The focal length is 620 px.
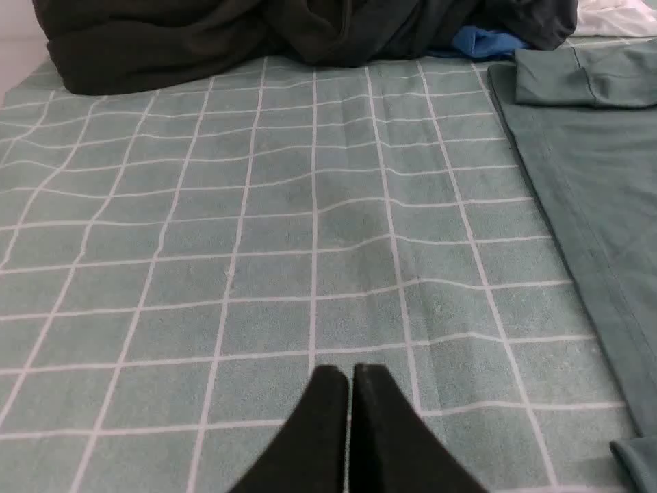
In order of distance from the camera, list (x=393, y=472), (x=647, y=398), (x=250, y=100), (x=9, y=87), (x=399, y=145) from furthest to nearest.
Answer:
1. (x=9, y=87)
2. (x=250, y=100)
3. (x=399, y=145)
4. (x=647, y=398)
5. (x=393, y=472)

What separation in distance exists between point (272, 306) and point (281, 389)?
56mm

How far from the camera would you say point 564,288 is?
12.62 inches

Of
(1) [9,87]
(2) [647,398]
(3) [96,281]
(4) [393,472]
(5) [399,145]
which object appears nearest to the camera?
(4) [393,472]

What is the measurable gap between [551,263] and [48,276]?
28.5 cm

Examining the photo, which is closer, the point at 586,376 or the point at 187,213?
the point at 586,376

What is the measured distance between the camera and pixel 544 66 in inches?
20.20

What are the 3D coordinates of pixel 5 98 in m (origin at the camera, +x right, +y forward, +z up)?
(-0.294, 0.572, 0.135)

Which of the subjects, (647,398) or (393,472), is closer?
(393,472)

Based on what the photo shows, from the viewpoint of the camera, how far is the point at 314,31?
1.811ft

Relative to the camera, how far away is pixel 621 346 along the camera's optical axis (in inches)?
11.29

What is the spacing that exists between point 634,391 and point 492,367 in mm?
60

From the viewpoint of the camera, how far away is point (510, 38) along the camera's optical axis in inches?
21.77

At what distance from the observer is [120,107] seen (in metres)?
0.541

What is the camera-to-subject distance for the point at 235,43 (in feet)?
1.896

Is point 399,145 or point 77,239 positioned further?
point 399,145

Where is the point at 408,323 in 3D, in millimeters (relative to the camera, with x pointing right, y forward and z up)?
(40, 308, -39)

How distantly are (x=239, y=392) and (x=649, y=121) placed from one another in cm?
35.2

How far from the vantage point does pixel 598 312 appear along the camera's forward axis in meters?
0.304

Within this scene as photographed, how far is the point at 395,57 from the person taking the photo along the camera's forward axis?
579mm

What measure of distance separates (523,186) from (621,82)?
17.1 cm

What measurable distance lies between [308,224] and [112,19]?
302mm

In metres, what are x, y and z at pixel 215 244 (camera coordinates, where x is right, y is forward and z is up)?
(-0.068, 0.374, 0.001)
